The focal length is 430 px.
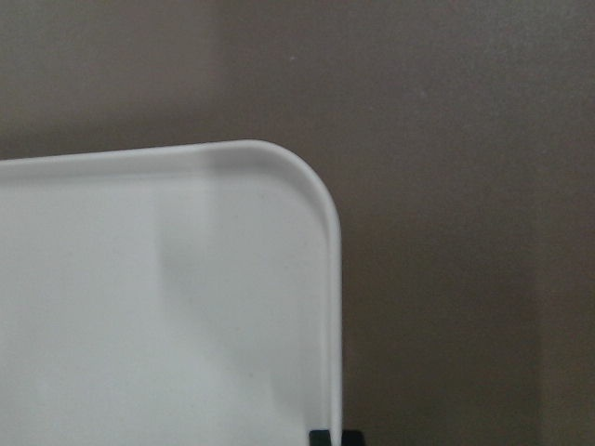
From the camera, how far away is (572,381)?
172 mm

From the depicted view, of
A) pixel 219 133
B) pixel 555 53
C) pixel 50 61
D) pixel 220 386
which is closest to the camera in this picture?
pixel 555 53

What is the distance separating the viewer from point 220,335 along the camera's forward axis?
0.197 m

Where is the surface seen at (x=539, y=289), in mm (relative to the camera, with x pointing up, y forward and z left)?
(-27, 174, -98)

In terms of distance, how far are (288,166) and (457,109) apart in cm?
7.6

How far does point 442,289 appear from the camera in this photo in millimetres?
186

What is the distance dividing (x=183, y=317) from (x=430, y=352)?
0.113 m

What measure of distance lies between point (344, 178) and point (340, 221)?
0.065ft

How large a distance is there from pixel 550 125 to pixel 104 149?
0.219m

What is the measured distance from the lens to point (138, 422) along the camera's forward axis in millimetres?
204

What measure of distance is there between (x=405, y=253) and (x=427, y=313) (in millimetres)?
28

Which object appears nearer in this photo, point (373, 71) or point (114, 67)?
point (373, 71)

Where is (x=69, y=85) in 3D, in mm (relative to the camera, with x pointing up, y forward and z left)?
(77, 244, 131)

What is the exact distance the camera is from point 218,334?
19.7cm

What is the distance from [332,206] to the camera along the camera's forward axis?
19.1cm

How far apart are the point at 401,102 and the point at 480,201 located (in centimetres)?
5.4

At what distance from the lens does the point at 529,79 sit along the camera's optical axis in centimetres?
17.2

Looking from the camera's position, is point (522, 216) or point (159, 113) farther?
point (159, 113)

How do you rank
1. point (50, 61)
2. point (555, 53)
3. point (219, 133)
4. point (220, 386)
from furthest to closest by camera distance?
1. point (50, 61)
2. point (219, 133)
3. point (220, 386)
4. point (555, 53)

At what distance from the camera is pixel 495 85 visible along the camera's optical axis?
0.577 feet

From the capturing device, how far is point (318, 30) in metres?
0.198

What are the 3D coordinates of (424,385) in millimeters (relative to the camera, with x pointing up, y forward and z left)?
(-72, 190, -56)

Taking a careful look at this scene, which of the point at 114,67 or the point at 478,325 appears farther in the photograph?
the point at 114,67
